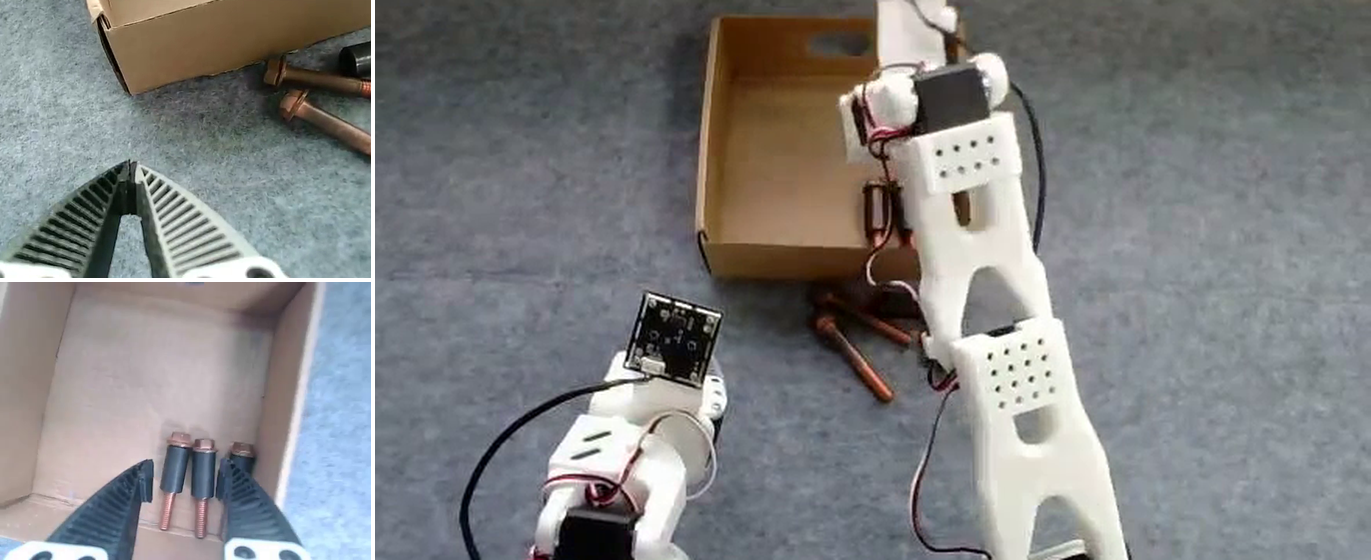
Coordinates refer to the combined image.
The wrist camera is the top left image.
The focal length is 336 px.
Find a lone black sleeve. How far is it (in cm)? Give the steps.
Pixel: (364, 56)
Endpoints: (361, 43), (369, 76)
Size in pixels = sqrt((369 - 361)^2 + (76 - 43)^2) = 34 px
True size: about 1.7 cm
Distance = focal length * true size / size in pixels = 336 * 1.7 / 34 = 16.8 cm
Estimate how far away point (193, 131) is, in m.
0.18
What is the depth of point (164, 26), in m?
0.15
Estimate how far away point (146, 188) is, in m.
0.11
